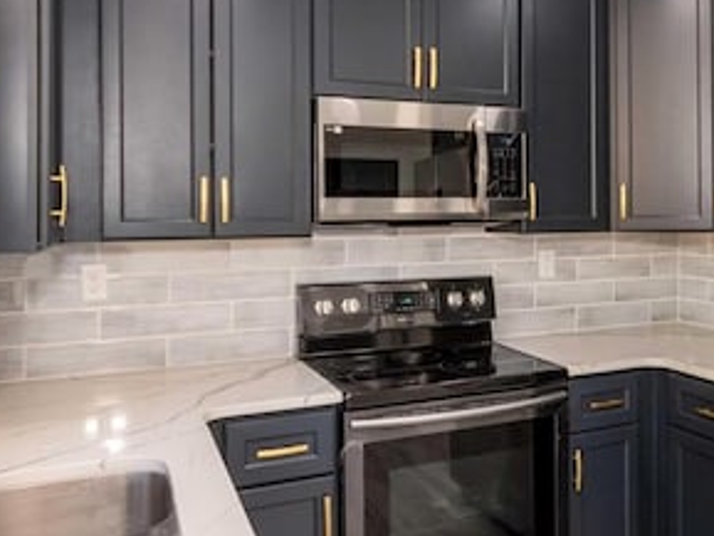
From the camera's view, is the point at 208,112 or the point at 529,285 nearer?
the point at 208,112

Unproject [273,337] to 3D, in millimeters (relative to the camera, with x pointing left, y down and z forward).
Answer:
(270, 238, 2803)

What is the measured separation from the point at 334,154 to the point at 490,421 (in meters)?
0.99

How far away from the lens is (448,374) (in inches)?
97.0

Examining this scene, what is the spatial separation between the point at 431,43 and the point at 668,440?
1644mm

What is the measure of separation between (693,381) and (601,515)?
0.57 metres

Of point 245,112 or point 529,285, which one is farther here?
point 529,285

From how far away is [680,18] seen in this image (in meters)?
2.67

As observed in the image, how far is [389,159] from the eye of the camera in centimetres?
255

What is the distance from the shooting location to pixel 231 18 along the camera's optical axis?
2.45m

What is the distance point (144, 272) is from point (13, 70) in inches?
35.4

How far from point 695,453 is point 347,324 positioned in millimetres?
1292

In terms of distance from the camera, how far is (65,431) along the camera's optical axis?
203cm

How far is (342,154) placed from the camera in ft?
8.24

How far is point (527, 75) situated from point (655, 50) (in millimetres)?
539

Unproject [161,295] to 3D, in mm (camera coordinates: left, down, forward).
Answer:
(618, 82, 2719)

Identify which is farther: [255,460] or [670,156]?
[670,156]

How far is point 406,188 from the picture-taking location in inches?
101

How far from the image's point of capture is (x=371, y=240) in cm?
288

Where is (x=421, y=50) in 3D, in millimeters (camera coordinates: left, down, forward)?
(-232, -759, 2592)

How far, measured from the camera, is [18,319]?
2.62 m
